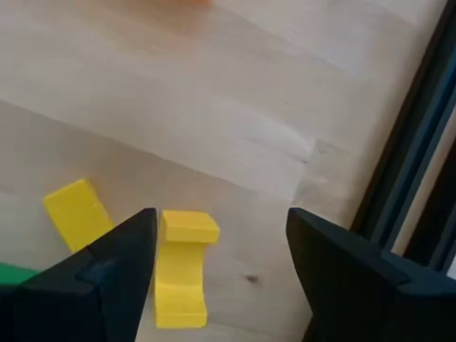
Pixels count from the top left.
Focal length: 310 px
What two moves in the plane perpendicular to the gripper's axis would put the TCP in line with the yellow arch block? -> left by 0.8in, down by 2.4in
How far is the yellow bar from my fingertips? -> 3.7in
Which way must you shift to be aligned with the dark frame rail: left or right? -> right
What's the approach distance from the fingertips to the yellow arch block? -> 2.1in
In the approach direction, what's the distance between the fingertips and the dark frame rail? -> 3.9in
